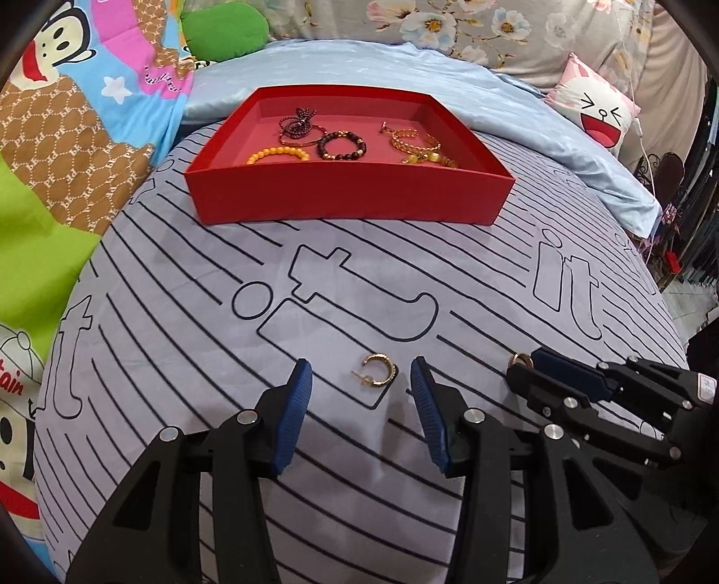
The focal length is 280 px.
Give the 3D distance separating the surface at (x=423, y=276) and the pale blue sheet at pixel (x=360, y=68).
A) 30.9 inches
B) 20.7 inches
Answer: B)
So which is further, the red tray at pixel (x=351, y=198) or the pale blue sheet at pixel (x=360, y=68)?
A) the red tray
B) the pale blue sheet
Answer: B)
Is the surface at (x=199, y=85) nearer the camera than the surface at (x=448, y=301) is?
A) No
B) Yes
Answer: A)
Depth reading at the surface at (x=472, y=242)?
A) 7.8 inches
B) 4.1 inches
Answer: A)
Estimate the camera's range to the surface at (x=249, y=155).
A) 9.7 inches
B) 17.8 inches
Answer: A)
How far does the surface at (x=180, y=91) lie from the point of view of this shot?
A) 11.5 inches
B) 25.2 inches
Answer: A)
